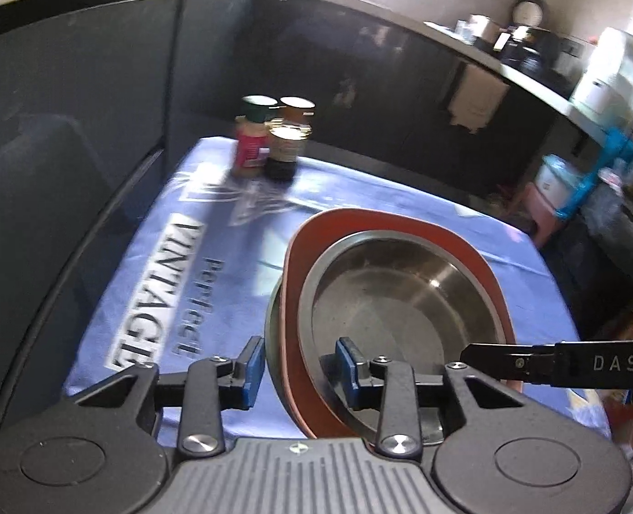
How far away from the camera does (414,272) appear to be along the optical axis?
0.199 metres

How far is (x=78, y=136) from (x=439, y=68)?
1.355m

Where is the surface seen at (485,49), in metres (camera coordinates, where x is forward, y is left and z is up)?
(1.244, -0.803, 0.975)

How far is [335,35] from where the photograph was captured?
113.8 cm

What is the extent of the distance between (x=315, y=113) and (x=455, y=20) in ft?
3.462

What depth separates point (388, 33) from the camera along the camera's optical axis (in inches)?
44.13

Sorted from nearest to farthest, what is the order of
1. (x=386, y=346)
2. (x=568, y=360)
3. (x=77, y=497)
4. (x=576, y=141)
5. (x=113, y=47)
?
(x=77, y=497), (x=568, y=360), (x=386, y=346), (x=113, y=47), (x=576, y=141)

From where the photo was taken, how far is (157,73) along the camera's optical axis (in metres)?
0.466

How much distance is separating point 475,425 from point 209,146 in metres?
0.455

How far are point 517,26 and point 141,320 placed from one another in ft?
6.272

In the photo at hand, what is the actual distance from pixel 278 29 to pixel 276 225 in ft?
3.741

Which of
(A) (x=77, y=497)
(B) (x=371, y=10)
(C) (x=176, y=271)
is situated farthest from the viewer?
(B) (x=371, y=10)

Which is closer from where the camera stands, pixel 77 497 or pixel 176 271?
pixel 77 497

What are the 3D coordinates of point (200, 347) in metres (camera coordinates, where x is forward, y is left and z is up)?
(0.238, 0.086, -0.067)

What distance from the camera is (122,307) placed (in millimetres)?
231

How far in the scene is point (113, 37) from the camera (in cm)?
29.0

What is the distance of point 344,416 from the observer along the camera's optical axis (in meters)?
0.124

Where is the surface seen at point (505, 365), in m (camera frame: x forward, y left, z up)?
(0.151, -0.099, -0.055)

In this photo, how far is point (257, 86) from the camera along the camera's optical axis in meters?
1.277

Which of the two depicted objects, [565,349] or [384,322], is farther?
[384,322]

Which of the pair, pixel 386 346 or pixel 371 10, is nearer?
pixel 386 346

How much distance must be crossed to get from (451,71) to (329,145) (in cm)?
65.0

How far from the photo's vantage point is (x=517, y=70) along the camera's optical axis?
43.33 inches
